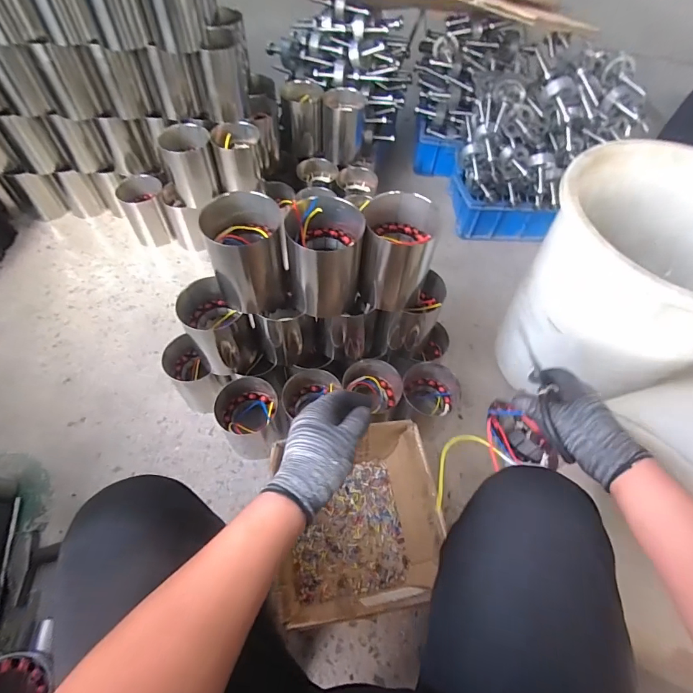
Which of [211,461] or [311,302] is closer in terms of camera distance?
[311,302]

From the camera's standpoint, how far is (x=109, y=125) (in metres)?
1.03

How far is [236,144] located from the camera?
1027 millimetres

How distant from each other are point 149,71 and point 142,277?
0.50 meters

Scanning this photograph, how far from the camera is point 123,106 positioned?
3.252ft

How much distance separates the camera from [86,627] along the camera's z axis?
365 mm

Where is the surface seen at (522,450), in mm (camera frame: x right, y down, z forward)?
(255, 150, 586)

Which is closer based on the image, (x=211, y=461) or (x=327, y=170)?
(x=211, y=461)

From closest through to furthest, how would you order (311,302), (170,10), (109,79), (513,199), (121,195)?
1. (311,302)
2. (170,10)
3. (109,79)
4. (121,195)
5. (513,199)

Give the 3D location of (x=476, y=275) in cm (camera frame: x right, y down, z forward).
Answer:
(42.1, -22.8, 130.7)

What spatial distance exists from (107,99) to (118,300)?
1.599 ft

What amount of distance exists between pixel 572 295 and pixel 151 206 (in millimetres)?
1059

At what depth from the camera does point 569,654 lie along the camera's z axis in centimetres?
38.2

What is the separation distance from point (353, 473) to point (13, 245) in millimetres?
1148

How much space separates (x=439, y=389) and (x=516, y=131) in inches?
27.37

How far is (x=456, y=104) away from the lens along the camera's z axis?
1289 mm

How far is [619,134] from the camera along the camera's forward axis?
1.07 metres

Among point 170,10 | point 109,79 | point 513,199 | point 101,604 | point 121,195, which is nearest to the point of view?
point 101,604

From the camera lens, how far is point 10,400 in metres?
0.92

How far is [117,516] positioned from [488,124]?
1155 mm

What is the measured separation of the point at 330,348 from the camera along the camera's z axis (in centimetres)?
83.7

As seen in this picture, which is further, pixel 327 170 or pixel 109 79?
pixel 327 170

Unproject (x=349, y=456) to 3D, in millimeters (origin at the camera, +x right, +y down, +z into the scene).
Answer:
(3, 112, 409)
